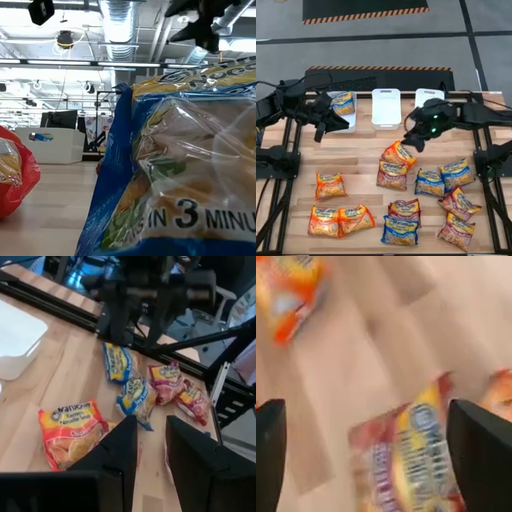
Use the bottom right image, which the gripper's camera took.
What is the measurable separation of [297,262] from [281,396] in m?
0.147

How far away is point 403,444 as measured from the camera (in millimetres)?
321

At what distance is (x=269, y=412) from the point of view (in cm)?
9.4

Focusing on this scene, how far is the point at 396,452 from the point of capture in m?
0.323

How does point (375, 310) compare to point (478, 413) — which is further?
point (375, 310)

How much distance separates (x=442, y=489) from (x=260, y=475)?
0.752 feet

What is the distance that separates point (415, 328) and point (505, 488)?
32.3cm

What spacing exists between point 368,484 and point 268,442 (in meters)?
0.261

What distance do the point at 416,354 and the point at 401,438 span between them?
9.7 centimetres

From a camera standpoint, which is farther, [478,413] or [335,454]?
[335,454]

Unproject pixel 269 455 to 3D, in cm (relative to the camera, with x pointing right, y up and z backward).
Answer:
(-2.4, -1.5, -8.4)

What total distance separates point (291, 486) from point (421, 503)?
0.537 feet

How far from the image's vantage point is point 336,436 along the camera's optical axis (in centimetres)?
40.3

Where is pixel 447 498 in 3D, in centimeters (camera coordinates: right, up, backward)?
(4.1, -7.6, -28.9)

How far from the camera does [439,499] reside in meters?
0.291

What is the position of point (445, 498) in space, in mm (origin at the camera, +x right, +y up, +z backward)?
(39, -76, -290)

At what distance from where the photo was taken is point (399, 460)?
31.9 cm

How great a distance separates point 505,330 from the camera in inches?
14.16

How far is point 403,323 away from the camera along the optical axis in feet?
1.327

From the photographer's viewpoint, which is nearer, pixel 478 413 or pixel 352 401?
pixel 478 413

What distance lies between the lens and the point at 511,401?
0.311 metres
